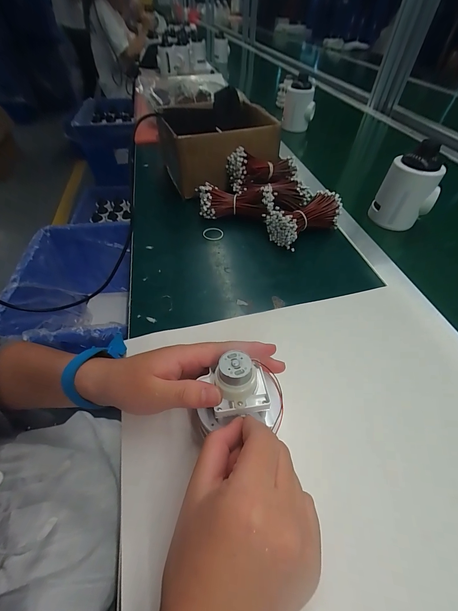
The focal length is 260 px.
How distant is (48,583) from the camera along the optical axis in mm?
246

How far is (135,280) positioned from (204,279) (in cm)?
9.6

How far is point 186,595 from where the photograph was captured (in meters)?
0.111

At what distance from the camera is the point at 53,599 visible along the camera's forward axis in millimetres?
241

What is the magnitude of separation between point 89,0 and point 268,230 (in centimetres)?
186.7

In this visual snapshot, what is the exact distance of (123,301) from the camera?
3.101 feet

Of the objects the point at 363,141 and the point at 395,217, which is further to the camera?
the point at 363,141

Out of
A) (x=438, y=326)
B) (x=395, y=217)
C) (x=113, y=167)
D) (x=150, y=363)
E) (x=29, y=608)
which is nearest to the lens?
(x=150, y=363)

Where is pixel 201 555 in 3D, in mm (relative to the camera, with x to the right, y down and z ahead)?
(-13, 114, 113)

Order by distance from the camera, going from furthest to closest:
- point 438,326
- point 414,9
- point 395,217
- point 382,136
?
1. point 382,136
2. point 414,9
3. point 395,217
4. point 438,326

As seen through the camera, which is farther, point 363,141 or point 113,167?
point 113,167

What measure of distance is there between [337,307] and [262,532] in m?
0.280

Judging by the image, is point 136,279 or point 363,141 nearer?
point 136,279

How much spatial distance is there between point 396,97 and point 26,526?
1.550 meters

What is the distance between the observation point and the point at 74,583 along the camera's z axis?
0.835 feet

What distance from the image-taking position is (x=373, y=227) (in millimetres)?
483

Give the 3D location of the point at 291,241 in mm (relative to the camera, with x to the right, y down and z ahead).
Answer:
(96, -98, 402)

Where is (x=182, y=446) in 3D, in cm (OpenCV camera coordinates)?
(-4.3, 13.1, 23.6)

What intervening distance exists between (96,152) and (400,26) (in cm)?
136.9

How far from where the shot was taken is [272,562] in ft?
0.358

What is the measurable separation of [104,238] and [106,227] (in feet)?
0.104

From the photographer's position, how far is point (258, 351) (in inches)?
8.38

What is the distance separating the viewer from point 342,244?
0.421m
